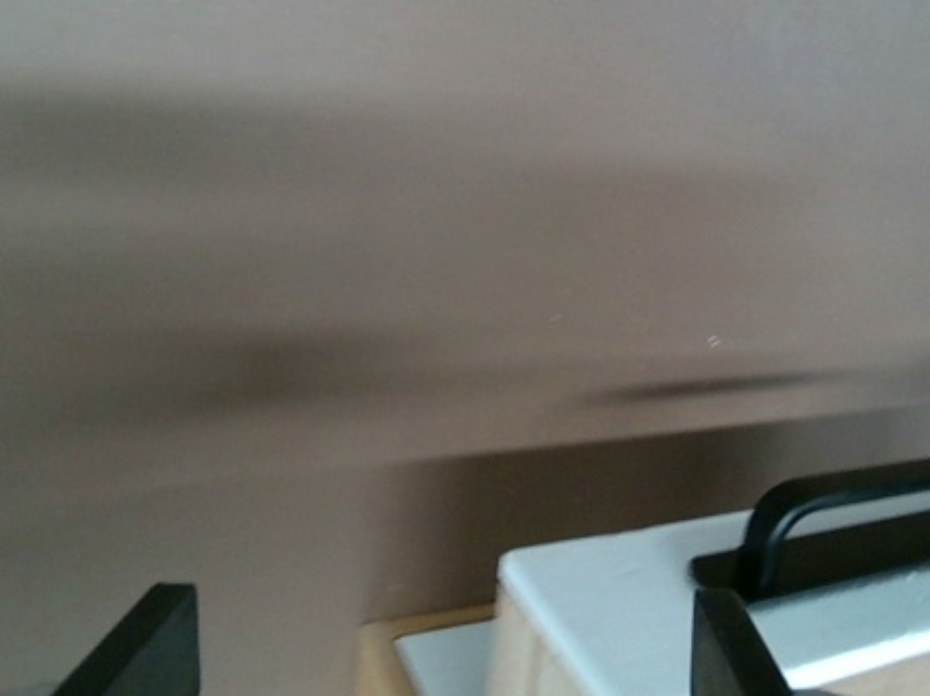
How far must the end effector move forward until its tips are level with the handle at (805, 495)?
5.0 inches
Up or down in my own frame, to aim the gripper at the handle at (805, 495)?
down
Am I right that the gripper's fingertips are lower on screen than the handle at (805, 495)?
yes
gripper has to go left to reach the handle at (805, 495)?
no
